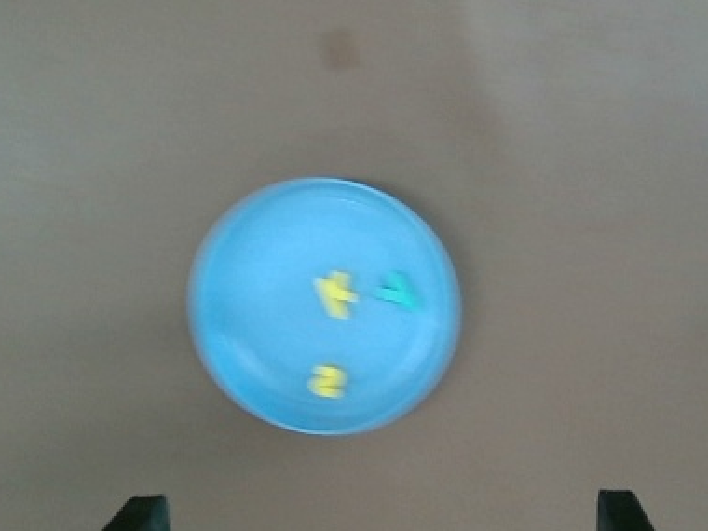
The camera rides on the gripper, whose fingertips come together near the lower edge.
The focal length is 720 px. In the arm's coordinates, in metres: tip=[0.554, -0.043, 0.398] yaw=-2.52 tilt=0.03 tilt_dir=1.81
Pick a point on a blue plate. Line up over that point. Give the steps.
Blue plate: at (325, 291)
Going straight down, the gripper lands at: (426, 254)
Offset right in the picture ≈ -0.080 m
Offset up in the picture ≈ -0.029 m
Picture right, in the arm's axes = (cos(yaw), sin(yaw)) = (cos(-2.52), sin(-2.52)) = (-0.813, -0.582)
Picture up, in the arm's axes = (-sin(yaw), cos(yaw)) = (0.582, -0.813)
Move = offset right × picture right + offset up × picture up = -0.080 × (-0.813, -0.582) + (-0.029) × (0.582, -0.813) = (0.048, 0.070) m
New position = tip + move = (0.554, -0.043) + (0.048, 0.070) = (0.602, 0.027) m
Distance to move = √(0.048² + 0.070²) = 0.085 m
Lined up already (within 0.02 m)? 0.085 ≥ 0.02, so no
